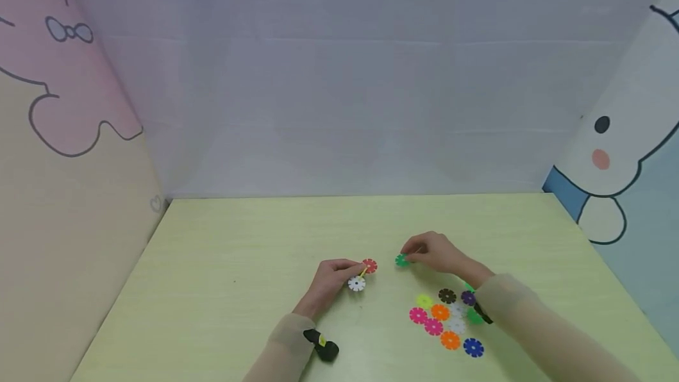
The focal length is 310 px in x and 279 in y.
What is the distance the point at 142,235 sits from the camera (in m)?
0.675

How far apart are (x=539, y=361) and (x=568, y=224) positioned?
0.434 metres

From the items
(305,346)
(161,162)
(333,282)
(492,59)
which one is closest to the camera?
(305,346)

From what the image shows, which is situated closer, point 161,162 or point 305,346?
point 305,346

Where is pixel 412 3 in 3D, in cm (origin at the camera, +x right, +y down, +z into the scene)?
(12.7, -36.0, 53.6)

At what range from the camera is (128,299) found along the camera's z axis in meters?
0.602

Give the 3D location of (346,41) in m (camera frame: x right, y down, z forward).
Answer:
(0.013, -0.298, 0.554)

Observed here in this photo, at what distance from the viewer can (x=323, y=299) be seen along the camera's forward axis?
0.527 meters

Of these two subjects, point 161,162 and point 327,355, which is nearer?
point 327,355

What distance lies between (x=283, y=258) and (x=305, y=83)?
1.327 feet

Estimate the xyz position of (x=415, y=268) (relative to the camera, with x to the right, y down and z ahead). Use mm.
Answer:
(156, 178, 631)

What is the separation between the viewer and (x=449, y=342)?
526 millimetres

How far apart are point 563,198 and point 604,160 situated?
0.460 ft

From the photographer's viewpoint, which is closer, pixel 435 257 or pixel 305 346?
pixel 305 346

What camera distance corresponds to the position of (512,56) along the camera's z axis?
61.9cm

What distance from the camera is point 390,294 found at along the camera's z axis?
597 millimetres

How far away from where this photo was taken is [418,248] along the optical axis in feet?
1.946

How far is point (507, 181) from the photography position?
77.2 centimetres

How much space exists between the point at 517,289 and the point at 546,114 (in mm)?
473

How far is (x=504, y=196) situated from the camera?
0.782m

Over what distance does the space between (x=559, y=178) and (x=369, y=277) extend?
0.537 meters

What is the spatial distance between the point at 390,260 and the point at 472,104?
40.7cm

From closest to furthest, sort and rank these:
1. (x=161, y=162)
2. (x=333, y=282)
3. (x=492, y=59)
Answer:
(x=333, y=282) < (x=492, y=59) < (x=161, y=162)
